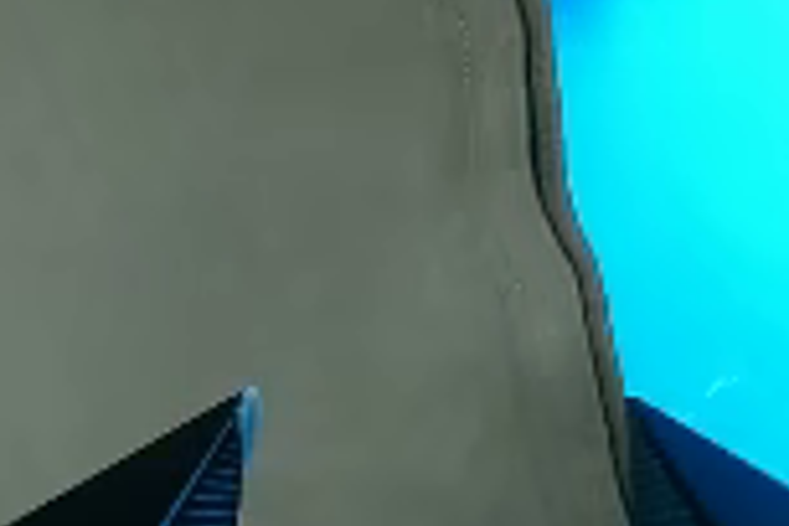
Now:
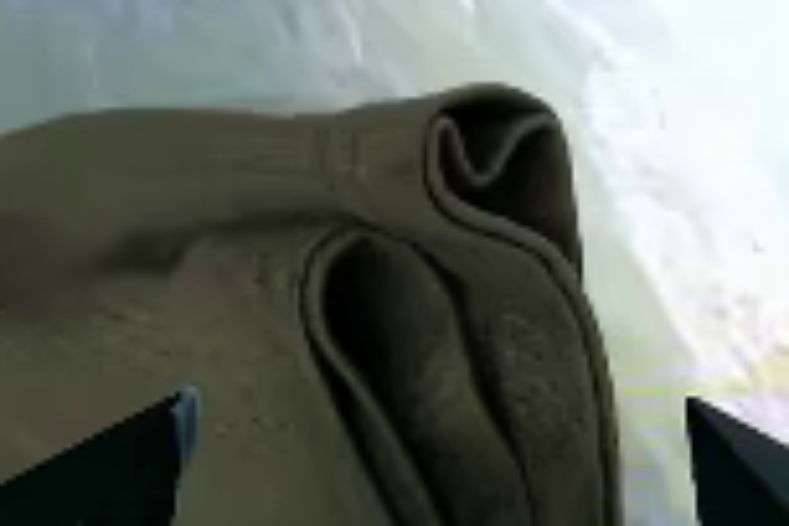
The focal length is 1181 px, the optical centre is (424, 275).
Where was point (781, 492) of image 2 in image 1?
on the gripper
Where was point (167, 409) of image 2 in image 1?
on the gripper
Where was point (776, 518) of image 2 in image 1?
on the gripper
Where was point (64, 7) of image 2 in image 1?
out of view
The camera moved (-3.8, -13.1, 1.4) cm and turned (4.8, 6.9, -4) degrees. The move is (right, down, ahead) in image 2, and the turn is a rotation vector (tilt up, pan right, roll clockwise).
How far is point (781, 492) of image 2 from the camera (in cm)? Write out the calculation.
Match in image 1: it moves with the camera, so can't triangulate
Estimated depth ~ 16.6 cm
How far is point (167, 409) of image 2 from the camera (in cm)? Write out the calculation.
Match in image 1: it moves with the camera, so can't triangulate
Estimated depth ~ 18.1 cm
